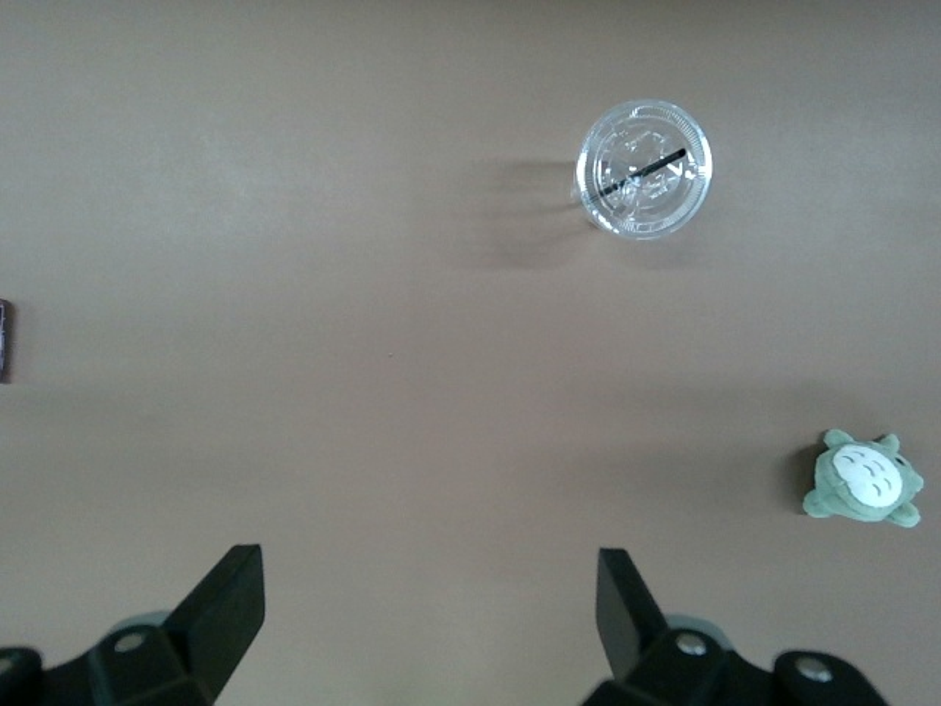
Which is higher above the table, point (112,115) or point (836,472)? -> Point (836,472).
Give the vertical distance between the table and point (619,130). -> About 13.8 cm.
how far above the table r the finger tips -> About 41.8 cm.
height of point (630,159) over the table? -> About 12.4 cm.
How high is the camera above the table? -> About 57.0 cm.
